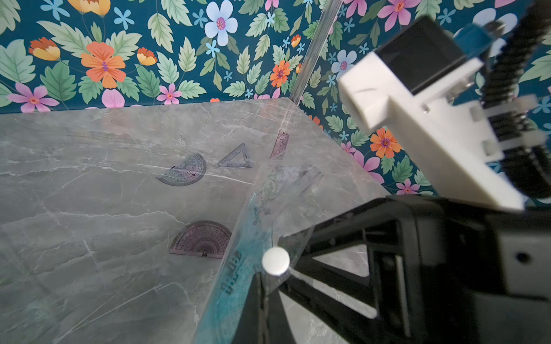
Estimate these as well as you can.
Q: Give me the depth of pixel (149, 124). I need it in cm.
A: Measured from the camera, pixel (149, 124) is 43 cm away.
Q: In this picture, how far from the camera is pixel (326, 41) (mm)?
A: The depth of pixel (326, 41) is 649 mm.
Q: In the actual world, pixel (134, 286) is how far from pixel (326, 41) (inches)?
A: The direct distance between pixel (134, 286) and pixel (326, 41) works out to 31 in.
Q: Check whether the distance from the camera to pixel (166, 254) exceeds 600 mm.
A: no
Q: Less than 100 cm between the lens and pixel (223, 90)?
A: yes
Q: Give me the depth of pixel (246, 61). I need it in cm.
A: From the lens, pixel (246, 61) is about 57 cm away.
